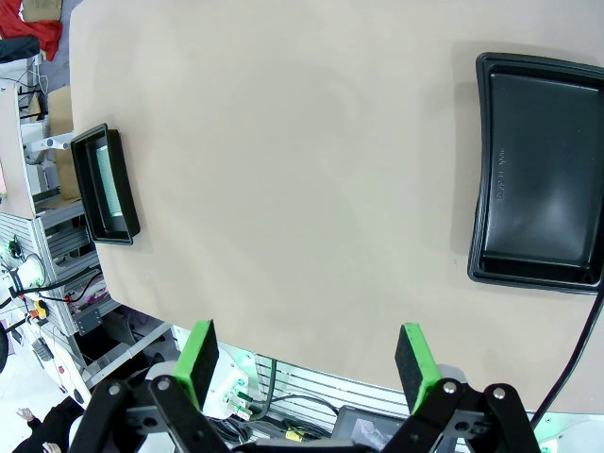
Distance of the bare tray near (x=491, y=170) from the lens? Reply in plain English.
The bare tray near (x=491, y=170) sits 23.8 centimetres from the camera.

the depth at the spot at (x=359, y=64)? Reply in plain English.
The depth at the spot at (x=359, y=64) is 27.7 centimetres.

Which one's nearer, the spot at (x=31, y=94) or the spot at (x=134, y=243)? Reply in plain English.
The spot at (x=31, y=94) and the spot at (x=134, y=243) differ in depth, and the closer of them is the spot at (x=134, y=243).

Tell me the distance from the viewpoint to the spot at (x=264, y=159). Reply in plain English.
Seen from the camera, the spot at (x=264, y=159) lies at a depth of 35.4 centimetres.

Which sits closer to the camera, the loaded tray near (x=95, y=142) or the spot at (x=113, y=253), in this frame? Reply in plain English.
Depth-wise, of the loaded tray near (x=95, y=142) and the spot at (x=113, y=253), the nearer is the loaded tray near (x=95, y=142).

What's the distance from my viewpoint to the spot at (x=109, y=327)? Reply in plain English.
Along the camera's viewing axis, the spot at (x=109, y=327) is 219.7 centimetres out.

